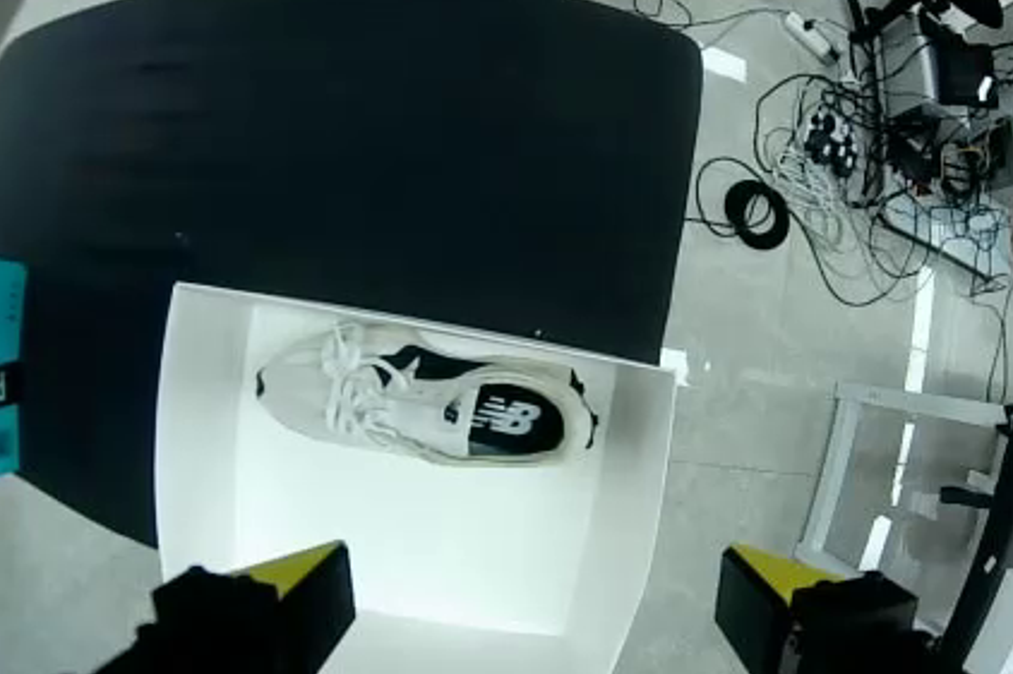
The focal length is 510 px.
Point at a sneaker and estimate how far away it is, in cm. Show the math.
Position in the image: (370, 387)
Endpoints: (415, 456), (436, 353)
Apparent size = √((436 - 415)² + (456 - 353)²) = 105 px
Actual size ≈ 8.4 cm
Depth = focal length · actual size / apparent size = 510 · 8.4 / 105 = 40.8 cm
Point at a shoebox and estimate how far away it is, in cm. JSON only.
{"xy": [500, 576], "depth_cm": 48.1}
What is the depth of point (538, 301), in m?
0.468
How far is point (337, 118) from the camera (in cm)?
43.9
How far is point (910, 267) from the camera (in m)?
1.316
